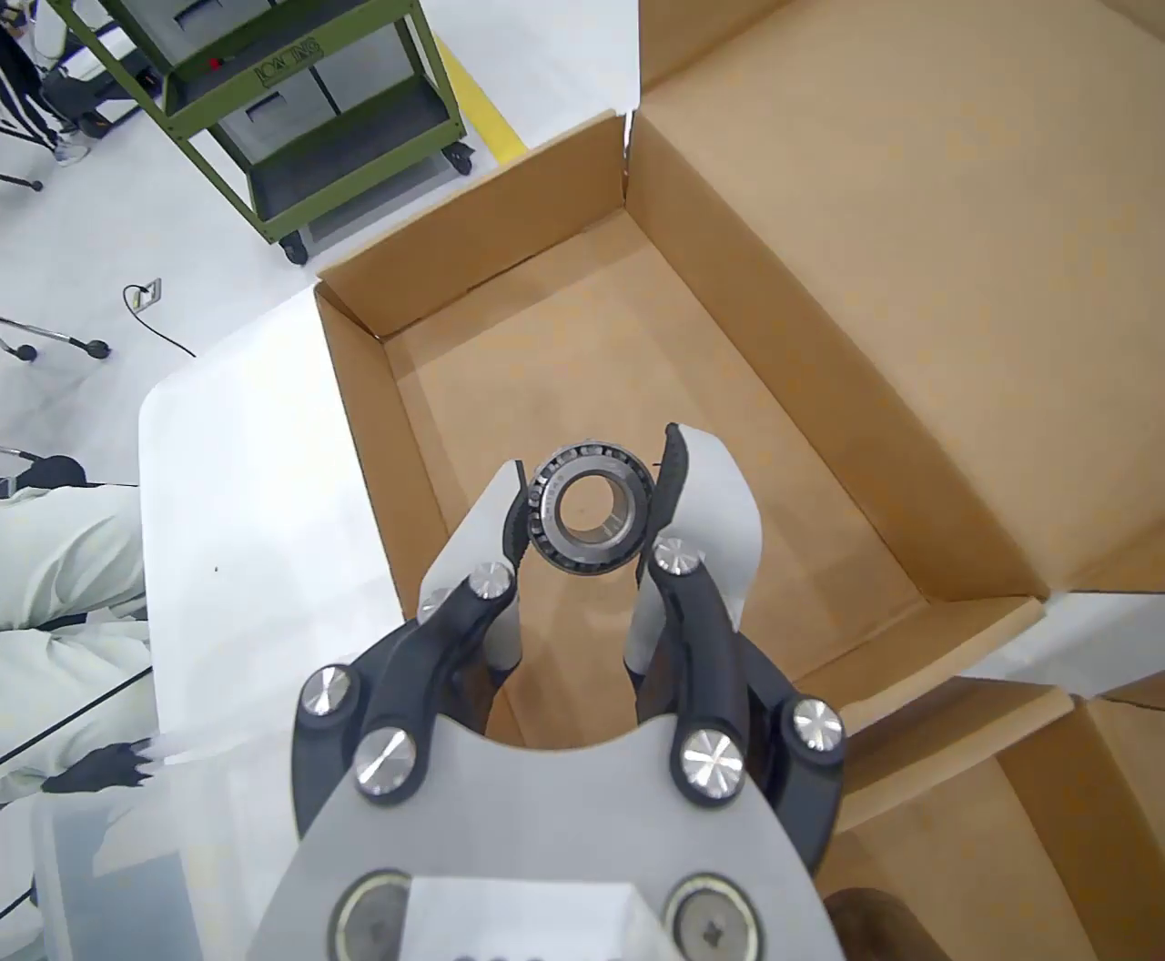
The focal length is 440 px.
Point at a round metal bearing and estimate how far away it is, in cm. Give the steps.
Pixel: (601, 549)
Edges: (576, 573), (599, 443)
Apparent size = √((599 − 576)² + (573 − 443)²) = 132 px
Real size ≈ 3.6 cm
Depth = focal length × real size ÷ apparent size = 440 × 3.6 ÷ 132 = 12.0 cm
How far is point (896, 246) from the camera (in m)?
0.17
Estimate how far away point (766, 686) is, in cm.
7.4
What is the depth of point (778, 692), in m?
0.07
